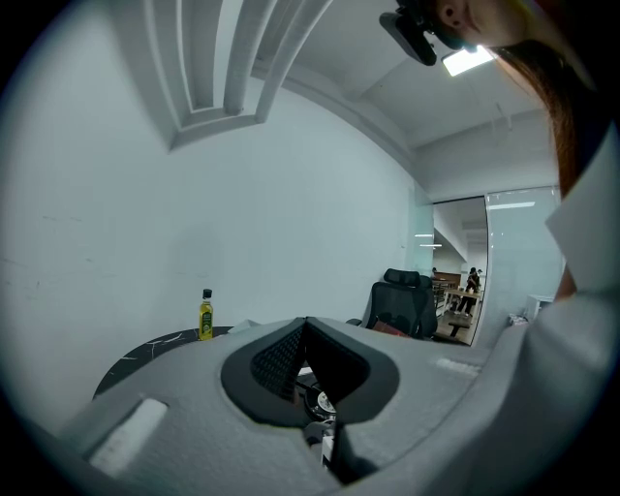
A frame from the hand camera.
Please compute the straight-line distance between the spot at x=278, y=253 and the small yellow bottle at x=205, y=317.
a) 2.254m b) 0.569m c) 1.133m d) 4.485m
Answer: b)
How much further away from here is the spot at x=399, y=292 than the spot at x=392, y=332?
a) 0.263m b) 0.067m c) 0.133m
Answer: a)
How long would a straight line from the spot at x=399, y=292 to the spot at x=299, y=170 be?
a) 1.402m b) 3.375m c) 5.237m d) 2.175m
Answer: a)
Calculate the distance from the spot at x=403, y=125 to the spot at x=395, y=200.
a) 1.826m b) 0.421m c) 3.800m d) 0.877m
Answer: a)
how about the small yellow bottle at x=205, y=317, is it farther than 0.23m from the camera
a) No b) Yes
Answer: b)
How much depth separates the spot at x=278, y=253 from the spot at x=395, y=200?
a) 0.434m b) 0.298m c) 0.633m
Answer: c)
